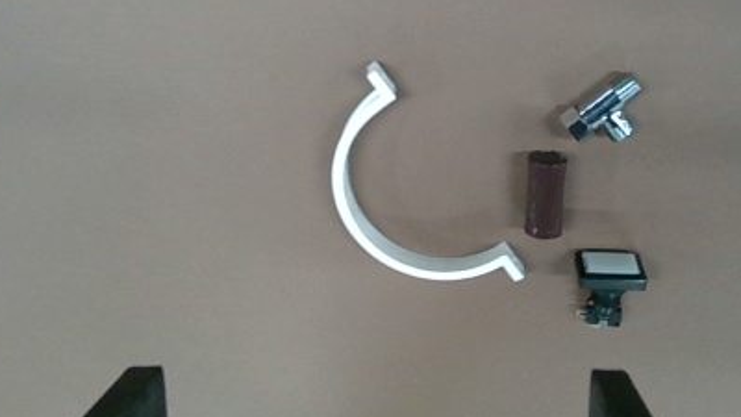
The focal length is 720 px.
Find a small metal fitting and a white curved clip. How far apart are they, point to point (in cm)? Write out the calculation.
Small metal fitting: pixel (604, 115), depth ~ 51.0 cm
White curved clip: pixel (497, 258), depth ~ 55.3 cm
Gap across the image ~ 13.0 cm
Depth gap = 55.3 - 51.0 = 4.3 cm
Distance = sqrt(gap across the image**2 + depth gap**2) = sqrt(13.0**2 + 4.3**2) = 13.7 cm
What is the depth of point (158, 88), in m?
0.55
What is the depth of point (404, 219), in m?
0.57
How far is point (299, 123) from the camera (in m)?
0.55
